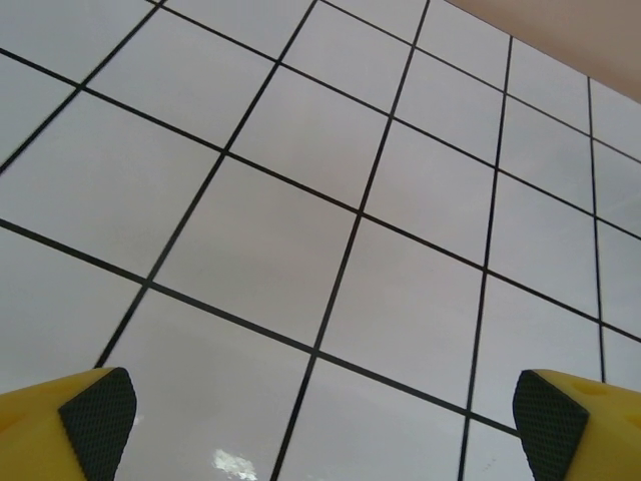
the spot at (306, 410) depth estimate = 21.0cm.
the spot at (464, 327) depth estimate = 25.8cm.
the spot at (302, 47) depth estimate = 32.7cm.
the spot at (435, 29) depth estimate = 39.1cm.
